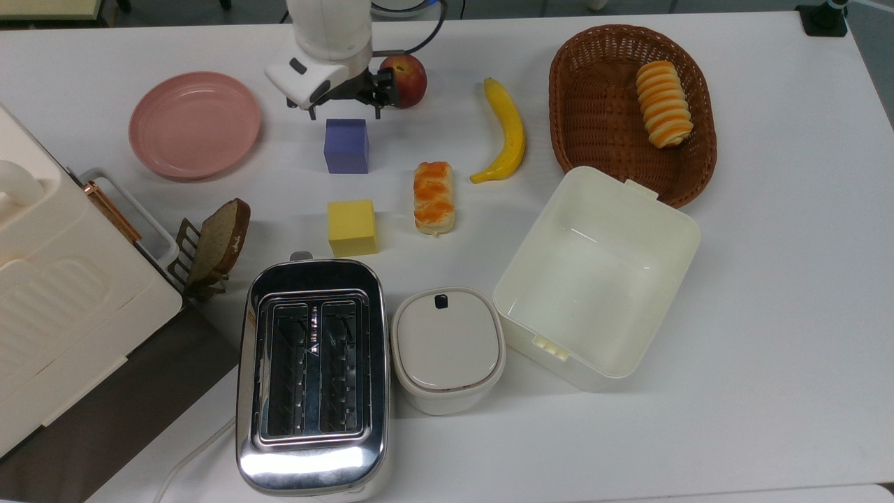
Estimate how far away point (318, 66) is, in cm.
69.4
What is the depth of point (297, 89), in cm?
69.7
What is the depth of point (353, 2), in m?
0.607
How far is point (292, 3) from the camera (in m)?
0.611
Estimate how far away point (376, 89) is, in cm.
86.2
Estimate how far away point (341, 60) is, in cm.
68.9
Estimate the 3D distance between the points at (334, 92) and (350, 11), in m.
0.167
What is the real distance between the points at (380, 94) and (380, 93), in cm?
0.2
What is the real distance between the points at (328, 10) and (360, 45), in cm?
8.6
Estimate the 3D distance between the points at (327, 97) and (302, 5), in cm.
22.0
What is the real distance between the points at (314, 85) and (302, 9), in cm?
10.2
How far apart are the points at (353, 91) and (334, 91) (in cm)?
2.3
